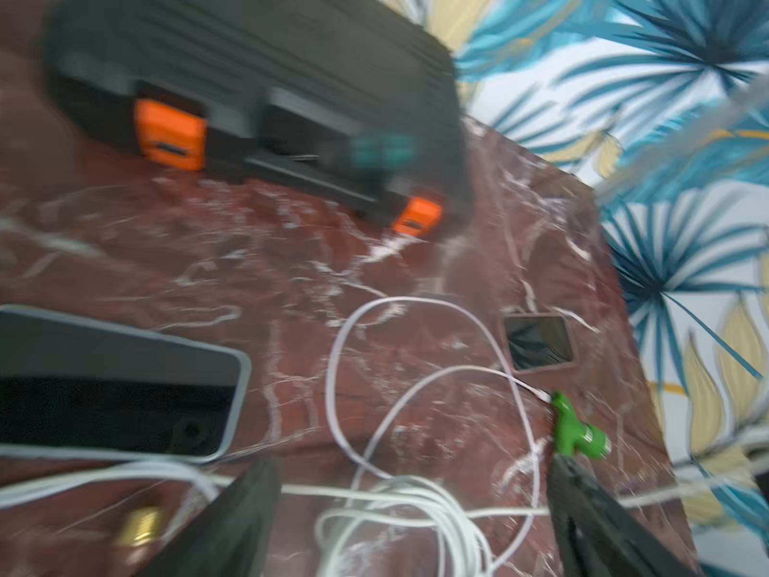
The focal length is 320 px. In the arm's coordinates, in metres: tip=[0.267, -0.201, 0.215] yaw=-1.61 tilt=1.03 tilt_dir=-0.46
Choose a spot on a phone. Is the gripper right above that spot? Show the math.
Phone: pixel (94, 385)
Going straight down, the gripper lands at: (261, 455)
Offset right in the picture ≈ -0.110 m
Offset up in the picture ≈ 0.040 m
Picture right, in the arm's axes = (cos(yaw), sin(yaw)) = (cos(-1.61), sin(-1.61)) = (-0.039, -0.999)
Picture up, in the arm's axes = (-sin(yaw), cos(yaw)) = (0.999, -0.039)
Move = offset right × picture right + offset up × picture up = -0.110 × (-0.039, -0.999) + 0.040 × (0.999, -0.039) = (0.044, 0.108) m
New position = tip + move = (0.267, -0.201) + (0.044, 0.108) = (0.311, -0.093) m
Length of the move = √(0.044² + 0.108²) = 0.117 m
Lined up (within 0.02 m)? 0.117 ≥ 0.02, so no
